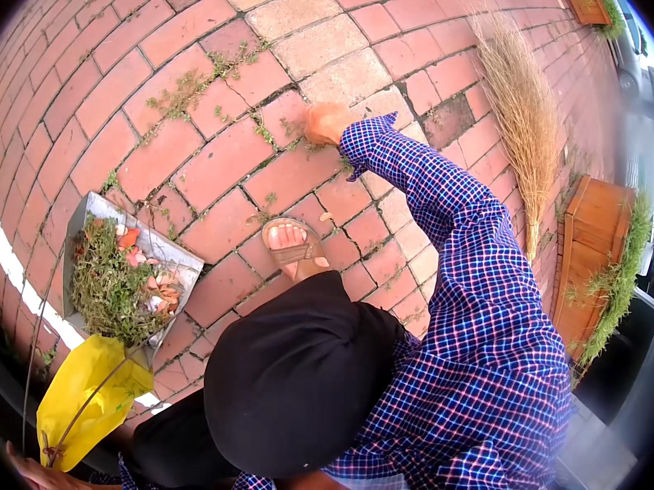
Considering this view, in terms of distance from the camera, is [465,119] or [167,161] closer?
[167,161]

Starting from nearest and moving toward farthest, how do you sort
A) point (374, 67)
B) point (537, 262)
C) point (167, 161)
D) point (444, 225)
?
point (444, 225), point (167, 161), point (374, 67), point (537, 262)

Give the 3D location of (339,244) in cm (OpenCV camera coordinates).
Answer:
(3.0, -0.1, 60.6)

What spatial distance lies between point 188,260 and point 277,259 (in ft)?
0.660

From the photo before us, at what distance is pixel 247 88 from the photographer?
1.355ft

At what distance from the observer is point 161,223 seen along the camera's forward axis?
1.494 feet

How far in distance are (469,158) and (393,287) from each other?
46.1 centimetres

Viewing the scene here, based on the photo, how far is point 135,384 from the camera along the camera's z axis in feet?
1.252

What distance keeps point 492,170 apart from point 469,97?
260 mm

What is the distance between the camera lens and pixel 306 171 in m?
0.515

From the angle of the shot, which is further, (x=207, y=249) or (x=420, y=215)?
(x=207, y=249)

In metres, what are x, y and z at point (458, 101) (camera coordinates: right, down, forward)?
(0.383, -0.413, 0.566)

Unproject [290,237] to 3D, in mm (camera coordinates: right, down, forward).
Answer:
(-75, -15, 519)

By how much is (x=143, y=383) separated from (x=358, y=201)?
2.279 feet

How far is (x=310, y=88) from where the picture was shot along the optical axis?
45.6 centimetres

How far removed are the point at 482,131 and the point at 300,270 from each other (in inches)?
27.02

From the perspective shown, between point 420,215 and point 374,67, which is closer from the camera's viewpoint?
point 420,215

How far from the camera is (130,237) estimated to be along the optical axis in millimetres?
426

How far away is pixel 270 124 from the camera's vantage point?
457 mm

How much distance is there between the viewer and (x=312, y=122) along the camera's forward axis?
389 mm

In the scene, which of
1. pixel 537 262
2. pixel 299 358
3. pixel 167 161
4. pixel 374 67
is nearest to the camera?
pixel 299 358

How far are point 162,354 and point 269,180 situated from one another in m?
0.583

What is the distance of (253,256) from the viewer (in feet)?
1.795
